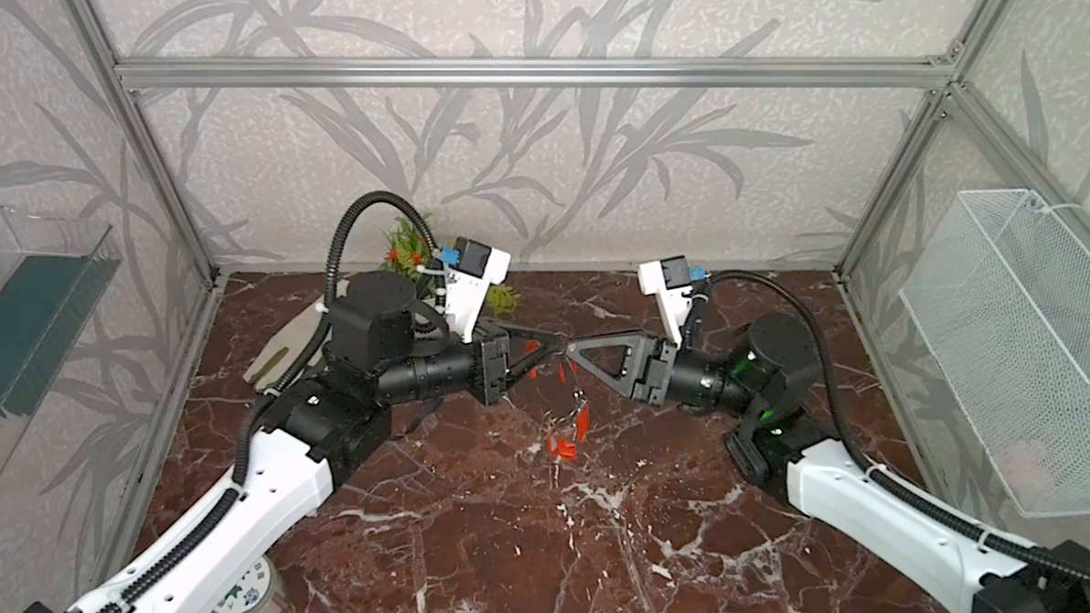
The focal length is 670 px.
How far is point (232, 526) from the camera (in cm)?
46.5
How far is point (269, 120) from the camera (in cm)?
105.0
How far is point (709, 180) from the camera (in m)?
1.152
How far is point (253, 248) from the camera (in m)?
1.249
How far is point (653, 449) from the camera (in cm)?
100.5
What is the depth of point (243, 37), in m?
0.949
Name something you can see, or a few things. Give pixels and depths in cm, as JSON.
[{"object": "aluminium frame", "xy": [948, 78], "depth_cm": 96.7}, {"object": "white wire mesh basket", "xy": [1078, 399], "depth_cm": 64.1}]
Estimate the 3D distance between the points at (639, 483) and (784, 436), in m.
0.370
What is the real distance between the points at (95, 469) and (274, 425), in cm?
58.7
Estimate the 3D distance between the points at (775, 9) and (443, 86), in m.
0.480
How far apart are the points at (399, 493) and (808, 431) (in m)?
0.559
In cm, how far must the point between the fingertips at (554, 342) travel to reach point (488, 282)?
10.5
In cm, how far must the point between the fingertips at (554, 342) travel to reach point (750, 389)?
19.0
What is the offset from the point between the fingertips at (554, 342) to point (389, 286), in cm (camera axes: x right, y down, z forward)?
-14.7, -4.9, -11.8
